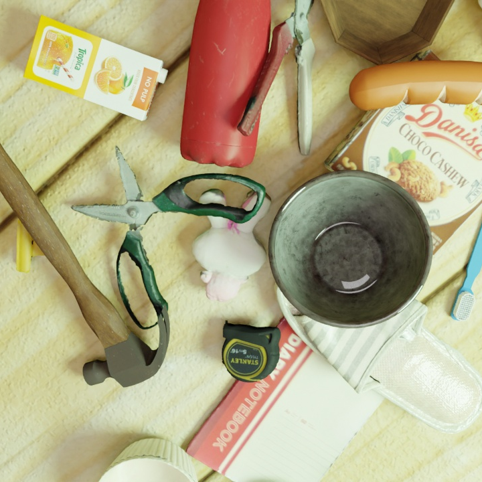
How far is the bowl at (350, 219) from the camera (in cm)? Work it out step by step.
Opposite edges: (268, 248), (432, 248)
True span across the view ≈ 15.5 cm
Span in the image = 432 - 268 = 164 px
Focal length ≈ 610 px
Distance from the camera = focal length × true span / span in the image = 610 × 15.5 / 164 = 57.7 cm
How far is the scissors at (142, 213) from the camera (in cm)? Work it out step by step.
Opposite edges: (261, 184), (133, 321)
True span across the view ≈ 18.8 cm
Span in the image = √((261 - 133)² + (321 - 184)²) = 187 px
Distance from the camera = focal length × true span / span in the image = 610 × 18.8 / 187 = 61.3 cm
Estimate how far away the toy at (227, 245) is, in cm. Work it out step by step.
Opposite edges: (220, 190), (212, 300)
True span across the view ≈ 11.3 cm
Span in the image = √((220 - 212)² + (300 - 190)²) = 110 px
Distance from the camera = focal length × true span / span in the image = 610 × 11.3 / 110 = 62.7 cm
